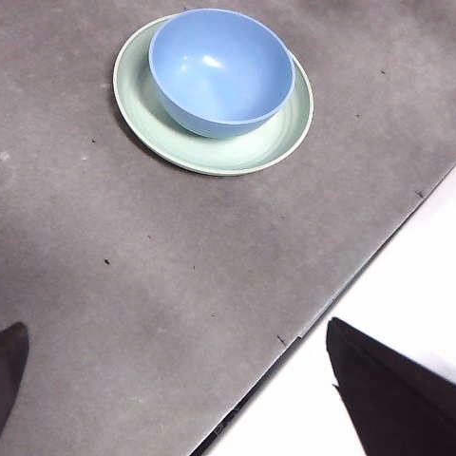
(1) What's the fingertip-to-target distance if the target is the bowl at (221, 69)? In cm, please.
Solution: 38.5
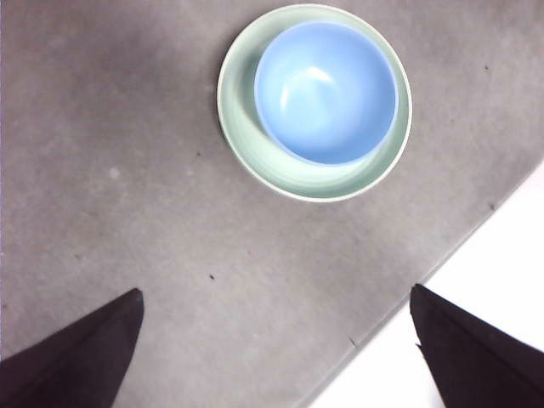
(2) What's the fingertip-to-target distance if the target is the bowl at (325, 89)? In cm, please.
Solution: 32.7
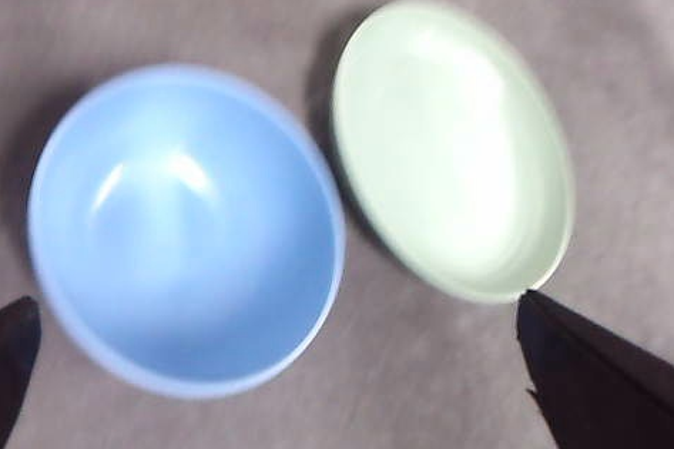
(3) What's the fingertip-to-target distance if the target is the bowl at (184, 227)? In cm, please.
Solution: 19.6
